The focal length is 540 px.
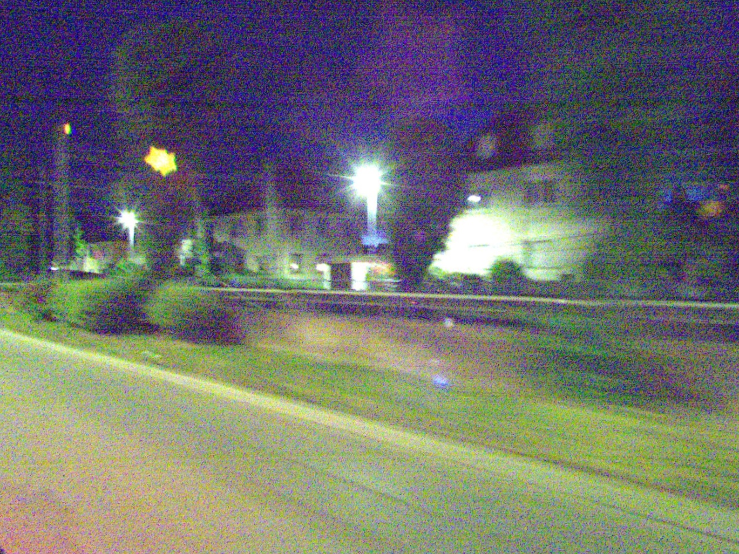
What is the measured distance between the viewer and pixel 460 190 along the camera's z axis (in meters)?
17.4

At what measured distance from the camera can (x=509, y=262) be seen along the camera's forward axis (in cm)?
2422

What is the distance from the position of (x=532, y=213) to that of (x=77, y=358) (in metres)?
21.1

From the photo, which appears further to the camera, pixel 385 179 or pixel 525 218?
pixel 525 218

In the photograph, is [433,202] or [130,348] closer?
[130,348]

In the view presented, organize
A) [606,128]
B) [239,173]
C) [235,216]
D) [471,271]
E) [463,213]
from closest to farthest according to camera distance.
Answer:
1. [606,128]
2. [463,213]
3. [239,173]
4. [471,271]
5. [235,216]

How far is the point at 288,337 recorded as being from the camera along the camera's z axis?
873 cm

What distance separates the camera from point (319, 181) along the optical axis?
145ft

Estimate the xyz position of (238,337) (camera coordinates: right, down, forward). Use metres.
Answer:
(-2.32, 1.05, 9.77)

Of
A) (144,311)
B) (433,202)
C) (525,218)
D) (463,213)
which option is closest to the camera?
(144,311)

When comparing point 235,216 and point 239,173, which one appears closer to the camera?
point 239,173

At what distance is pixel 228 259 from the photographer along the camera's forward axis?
4433 cm

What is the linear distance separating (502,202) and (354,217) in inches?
759

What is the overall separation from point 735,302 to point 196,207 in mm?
10512

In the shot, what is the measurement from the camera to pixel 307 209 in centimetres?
4102

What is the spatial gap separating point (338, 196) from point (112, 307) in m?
34.1

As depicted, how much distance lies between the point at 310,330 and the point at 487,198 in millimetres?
21028

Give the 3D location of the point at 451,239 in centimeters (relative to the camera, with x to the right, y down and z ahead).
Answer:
(275, -123, 1775)

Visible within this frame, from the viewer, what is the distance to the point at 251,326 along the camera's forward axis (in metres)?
9.48

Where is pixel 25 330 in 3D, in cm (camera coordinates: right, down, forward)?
(-850, 128, 1385)

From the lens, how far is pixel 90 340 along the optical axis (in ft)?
37.7

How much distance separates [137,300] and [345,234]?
107ft

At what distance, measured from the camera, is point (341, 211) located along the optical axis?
43567 millimetres
